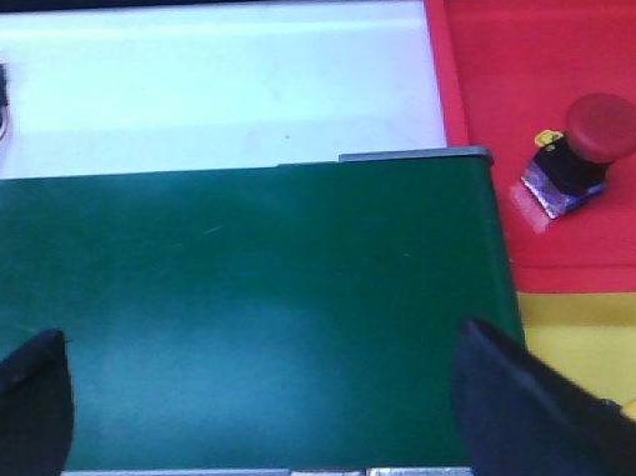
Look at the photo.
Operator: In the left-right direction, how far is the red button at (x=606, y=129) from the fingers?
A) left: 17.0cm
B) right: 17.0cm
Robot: B
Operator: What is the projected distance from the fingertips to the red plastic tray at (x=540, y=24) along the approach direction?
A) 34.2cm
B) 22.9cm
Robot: A
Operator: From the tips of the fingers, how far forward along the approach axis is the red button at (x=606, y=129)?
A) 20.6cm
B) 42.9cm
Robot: A
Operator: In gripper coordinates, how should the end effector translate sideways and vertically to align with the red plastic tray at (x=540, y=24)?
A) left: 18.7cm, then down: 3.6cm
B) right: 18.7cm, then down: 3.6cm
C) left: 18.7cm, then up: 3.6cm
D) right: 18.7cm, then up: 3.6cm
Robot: D
